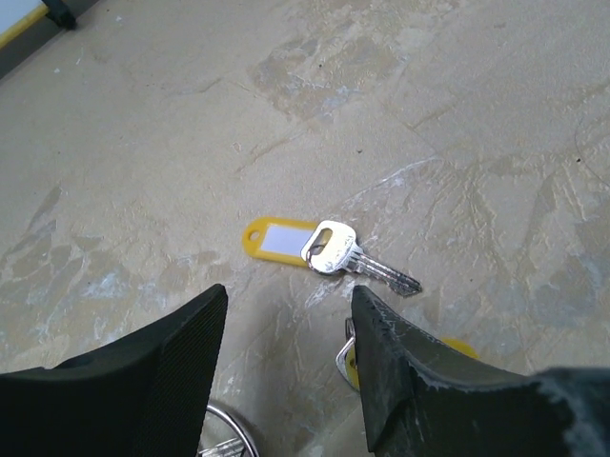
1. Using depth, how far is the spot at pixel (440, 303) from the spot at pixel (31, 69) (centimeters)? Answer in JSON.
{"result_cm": 39.9}
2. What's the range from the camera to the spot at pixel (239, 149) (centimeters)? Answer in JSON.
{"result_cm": 21.4}
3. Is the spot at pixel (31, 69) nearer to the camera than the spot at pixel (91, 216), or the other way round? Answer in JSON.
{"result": "spot at pixel (91, 216)"}
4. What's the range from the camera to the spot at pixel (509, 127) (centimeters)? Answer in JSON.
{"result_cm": 17.2}
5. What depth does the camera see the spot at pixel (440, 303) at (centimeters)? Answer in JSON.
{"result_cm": 14.6}
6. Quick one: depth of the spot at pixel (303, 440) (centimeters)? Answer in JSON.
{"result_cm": 13.8}
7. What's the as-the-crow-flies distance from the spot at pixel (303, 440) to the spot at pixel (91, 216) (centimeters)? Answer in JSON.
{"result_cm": 18.0}
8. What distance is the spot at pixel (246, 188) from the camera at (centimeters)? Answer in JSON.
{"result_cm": 20.0}
